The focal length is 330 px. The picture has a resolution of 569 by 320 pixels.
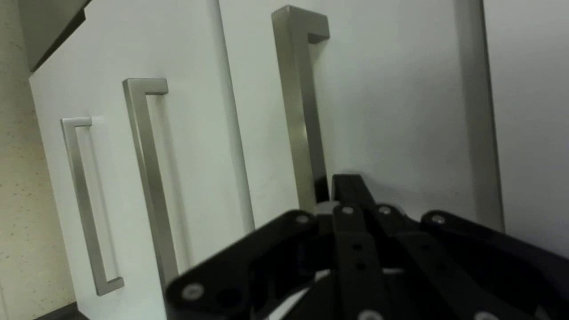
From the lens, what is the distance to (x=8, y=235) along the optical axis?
26.07 inches

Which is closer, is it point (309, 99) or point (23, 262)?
point (309, 99)

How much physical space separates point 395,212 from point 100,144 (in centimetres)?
39.7

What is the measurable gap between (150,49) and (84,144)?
249mm

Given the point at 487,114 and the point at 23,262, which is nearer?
the point at 487,114

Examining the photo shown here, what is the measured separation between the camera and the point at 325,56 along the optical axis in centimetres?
16.7

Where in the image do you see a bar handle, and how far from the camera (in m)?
(295,106), 0.157 m

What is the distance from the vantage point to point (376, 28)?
0.147 m

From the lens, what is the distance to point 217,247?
26.2 cm

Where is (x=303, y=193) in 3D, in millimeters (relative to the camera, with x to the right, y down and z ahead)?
(8, 16, 163)

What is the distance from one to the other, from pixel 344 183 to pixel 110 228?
398 mm

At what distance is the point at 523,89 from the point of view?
0.356ft

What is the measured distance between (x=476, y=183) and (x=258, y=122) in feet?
0.412

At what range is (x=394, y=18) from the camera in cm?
14.1

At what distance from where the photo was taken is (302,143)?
15.8cm

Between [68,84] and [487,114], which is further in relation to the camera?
[68,84]

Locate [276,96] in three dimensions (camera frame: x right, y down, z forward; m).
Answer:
(-0.006, -0.038, 0.193)

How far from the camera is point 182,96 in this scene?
0.260 m
